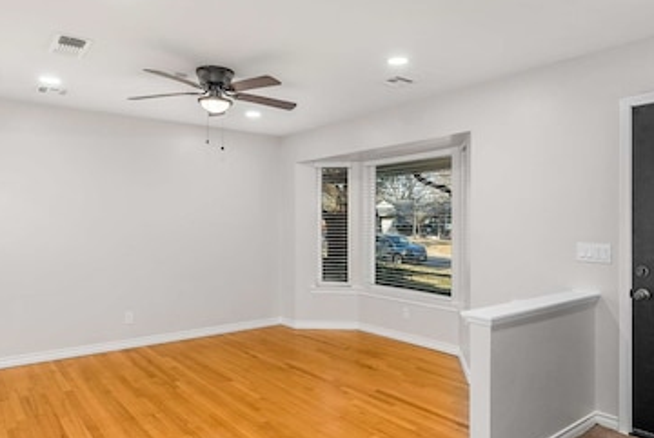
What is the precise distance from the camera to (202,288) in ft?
20.1

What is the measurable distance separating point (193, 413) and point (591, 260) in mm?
3152

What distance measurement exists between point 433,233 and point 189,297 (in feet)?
10.2

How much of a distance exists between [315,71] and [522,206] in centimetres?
202

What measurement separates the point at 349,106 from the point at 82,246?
328cm

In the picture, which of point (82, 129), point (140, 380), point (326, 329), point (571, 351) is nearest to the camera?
point (571, 351)

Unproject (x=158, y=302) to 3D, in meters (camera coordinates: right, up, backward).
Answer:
(-1.99, -1.00, -5.79)

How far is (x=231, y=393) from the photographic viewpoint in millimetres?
4061

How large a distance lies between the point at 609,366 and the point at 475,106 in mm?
2344

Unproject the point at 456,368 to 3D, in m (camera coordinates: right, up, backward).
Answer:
(1.28, -1.46, -4.65)

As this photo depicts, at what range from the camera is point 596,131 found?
3.37 m

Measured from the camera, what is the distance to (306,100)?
4.85 metres

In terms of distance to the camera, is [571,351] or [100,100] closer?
[571,351]

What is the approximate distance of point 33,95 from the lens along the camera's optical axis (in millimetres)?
4777

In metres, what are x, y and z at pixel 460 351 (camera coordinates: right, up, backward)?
(1.38, -1.36, -4.88)

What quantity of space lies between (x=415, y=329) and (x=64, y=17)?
4529 mm

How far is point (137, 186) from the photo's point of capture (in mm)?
5648

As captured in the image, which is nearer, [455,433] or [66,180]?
[455,433]

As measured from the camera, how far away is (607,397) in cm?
329

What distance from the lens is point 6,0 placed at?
274 cm

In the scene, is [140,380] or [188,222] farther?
[188,222]

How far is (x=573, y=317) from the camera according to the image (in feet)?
10.5

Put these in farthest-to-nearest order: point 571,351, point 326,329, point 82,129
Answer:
1. point 326,329
2. point 82,129
3. point 571,351
